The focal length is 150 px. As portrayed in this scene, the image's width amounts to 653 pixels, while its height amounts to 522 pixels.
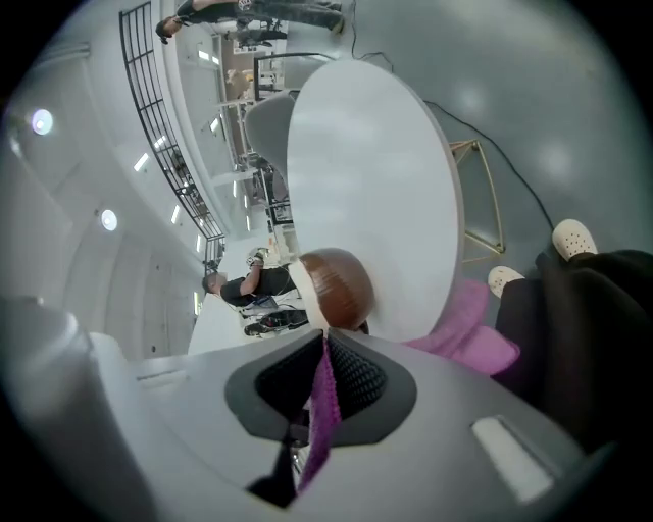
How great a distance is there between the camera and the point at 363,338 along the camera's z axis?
0.292 feet

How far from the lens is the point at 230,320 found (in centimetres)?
267.1

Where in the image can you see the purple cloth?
(324, 408)

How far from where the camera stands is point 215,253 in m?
4.816

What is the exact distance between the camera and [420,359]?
6.2 cm

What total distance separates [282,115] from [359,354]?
71.3 centimetres

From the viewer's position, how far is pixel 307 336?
0.094 meters

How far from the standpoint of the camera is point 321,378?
0.292ft

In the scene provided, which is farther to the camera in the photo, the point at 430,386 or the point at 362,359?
the point at 362,359

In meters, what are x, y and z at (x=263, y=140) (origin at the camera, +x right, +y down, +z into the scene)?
(-0.283, -0.516, 0.559)

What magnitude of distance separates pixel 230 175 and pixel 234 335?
385.7 centimetres

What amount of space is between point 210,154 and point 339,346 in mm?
5038

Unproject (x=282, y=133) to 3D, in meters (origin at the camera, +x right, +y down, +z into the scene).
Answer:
(-0.191, -0.518, 0.530)

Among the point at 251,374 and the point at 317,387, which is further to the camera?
the point at 317,387

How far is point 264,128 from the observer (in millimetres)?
504

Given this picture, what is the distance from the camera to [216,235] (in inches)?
198.08

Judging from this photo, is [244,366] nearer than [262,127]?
Yes

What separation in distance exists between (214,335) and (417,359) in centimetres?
368.6
